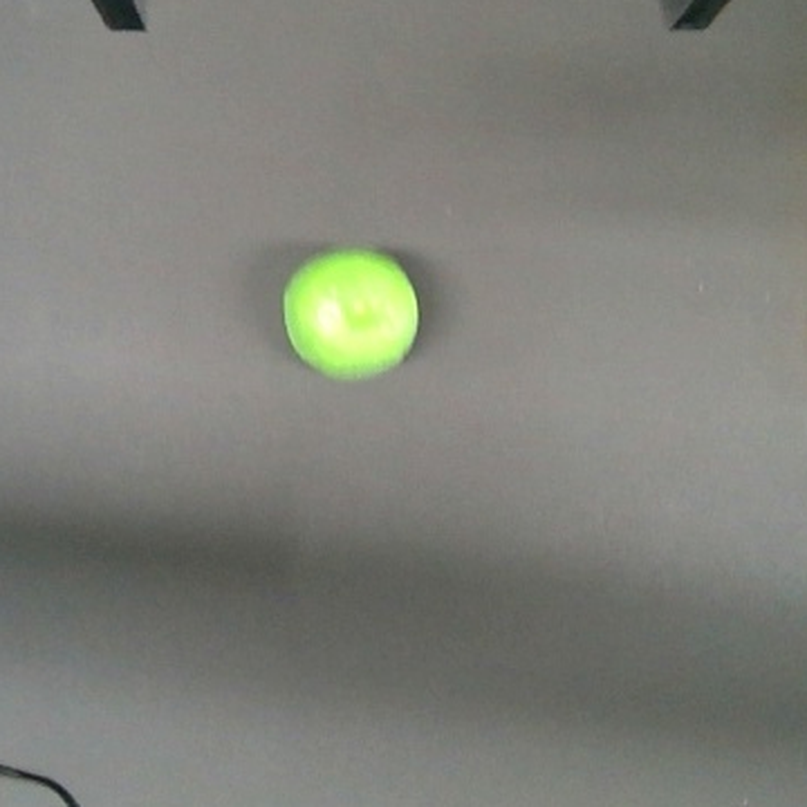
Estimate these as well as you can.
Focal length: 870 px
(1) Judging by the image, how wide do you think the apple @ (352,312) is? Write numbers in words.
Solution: eight centimetres
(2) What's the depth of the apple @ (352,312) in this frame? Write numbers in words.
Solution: forty-six centimetres
